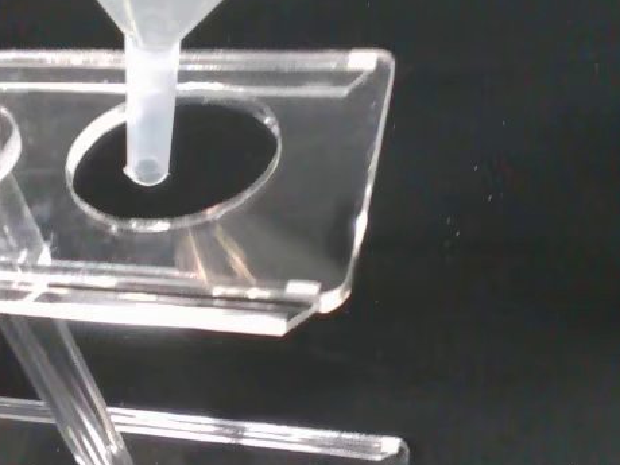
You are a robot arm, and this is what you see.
Prompt: Which has more distance from the camera: pixel 103,376 or pixel 224,49?
a) pixel 224,49 b) pixel 103,376
Response: a)

Prompt: Looking at this photo, what's the depth of pixel 558,119?
a) 281 mm b) 766 mm c) 464 mm
Response: c)

Prompt: Tell me the distance between the camera and pixel 11,115.
a) 85 mm b) 184 mm
Response: b)

Prompt: Need depth of pixel 456,181 from the camera.
a) 436 mm b) 726 mm c) 2015 mm d) 1209 mm
Response: a)

